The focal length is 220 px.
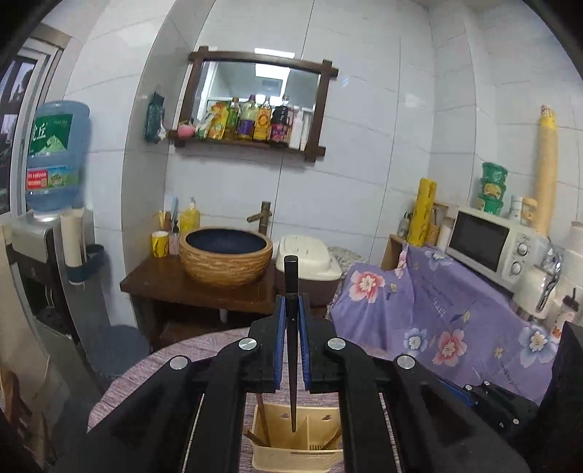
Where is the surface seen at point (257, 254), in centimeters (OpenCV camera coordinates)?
(-12.1, 3.5, 77.6)

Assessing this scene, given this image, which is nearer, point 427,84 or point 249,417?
point 249,417

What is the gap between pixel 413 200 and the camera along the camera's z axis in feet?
3.95

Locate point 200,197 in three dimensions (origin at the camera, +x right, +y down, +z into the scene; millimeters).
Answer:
(-463, -239, 1042)

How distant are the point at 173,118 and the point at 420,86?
145.4 cm

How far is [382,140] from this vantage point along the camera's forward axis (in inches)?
42.13

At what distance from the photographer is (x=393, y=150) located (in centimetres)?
109.6

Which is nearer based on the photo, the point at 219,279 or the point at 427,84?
the point at 219,279

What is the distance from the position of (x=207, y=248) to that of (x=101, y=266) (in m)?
0.50

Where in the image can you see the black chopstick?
(292, 328)

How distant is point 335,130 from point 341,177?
0.25 m

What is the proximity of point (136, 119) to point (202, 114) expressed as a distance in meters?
0.42

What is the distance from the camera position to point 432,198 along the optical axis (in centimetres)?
96.8

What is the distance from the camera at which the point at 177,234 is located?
939 mm

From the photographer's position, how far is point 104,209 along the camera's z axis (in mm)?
613

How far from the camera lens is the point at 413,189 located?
118.3 centimetres

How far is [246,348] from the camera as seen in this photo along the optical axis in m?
0.08
